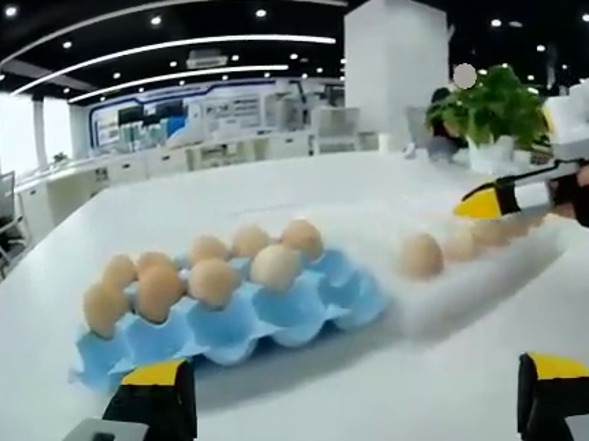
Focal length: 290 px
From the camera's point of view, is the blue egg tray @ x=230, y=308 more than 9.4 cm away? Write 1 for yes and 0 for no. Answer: 1
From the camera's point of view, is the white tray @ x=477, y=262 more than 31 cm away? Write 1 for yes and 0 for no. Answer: 0
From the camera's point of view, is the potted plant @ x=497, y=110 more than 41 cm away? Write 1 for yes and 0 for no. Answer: 1
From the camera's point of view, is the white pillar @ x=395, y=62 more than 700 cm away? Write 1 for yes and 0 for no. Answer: 0
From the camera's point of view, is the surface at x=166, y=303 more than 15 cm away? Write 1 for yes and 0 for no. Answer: 1
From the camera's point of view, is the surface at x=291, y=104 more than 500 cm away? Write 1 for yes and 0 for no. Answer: 0
